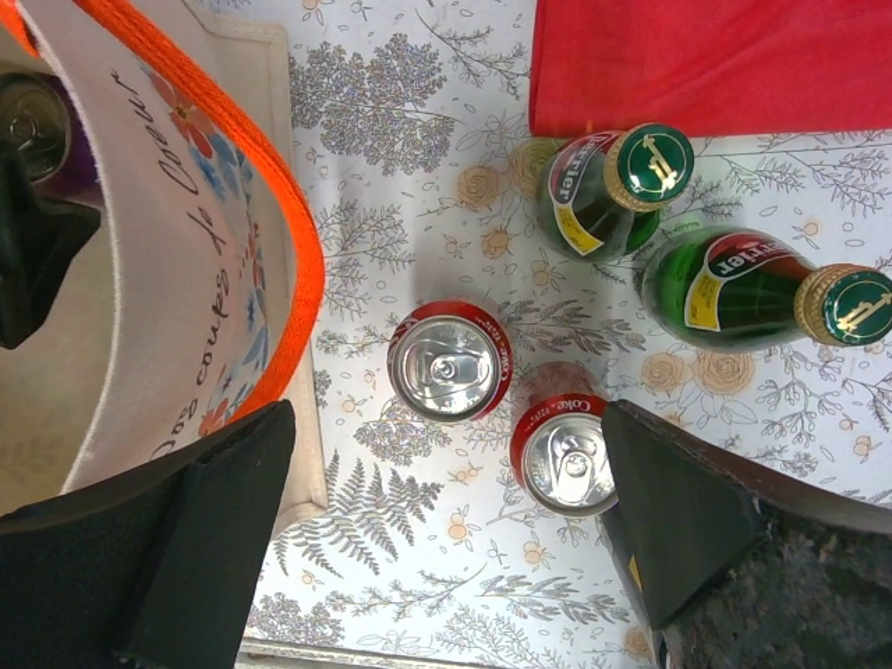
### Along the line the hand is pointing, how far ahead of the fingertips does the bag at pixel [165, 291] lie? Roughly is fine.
Estimated 4 centimetres.

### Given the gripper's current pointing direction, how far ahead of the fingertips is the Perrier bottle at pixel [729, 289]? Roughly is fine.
Approximately 9 centimetres.

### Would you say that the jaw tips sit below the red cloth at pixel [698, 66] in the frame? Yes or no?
Yes.

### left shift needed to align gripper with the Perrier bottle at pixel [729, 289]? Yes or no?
No.

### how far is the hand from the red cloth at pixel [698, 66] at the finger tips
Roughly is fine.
I estimate 30 centimetres.

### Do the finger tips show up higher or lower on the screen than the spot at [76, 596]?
The finger tips are higher in the picture.

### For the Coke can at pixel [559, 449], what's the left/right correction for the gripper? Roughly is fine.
Approximately 5 centimetres to the right.

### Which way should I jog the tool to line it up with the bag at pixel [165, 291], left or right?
Left, that's it.

